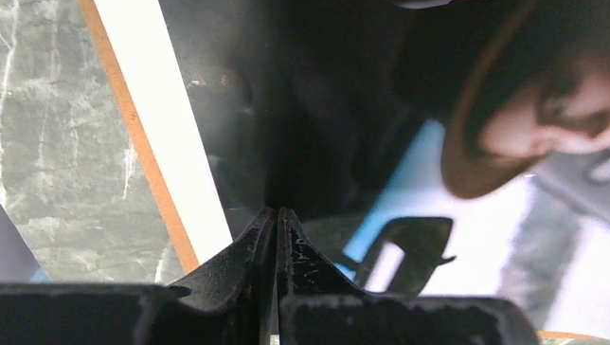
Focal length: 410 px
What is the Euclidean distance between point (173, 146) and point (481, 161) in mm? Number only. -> 101
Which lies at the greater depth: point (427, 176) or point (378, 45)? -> point (427, 176)
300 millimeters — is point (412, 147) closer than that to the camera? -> Yes
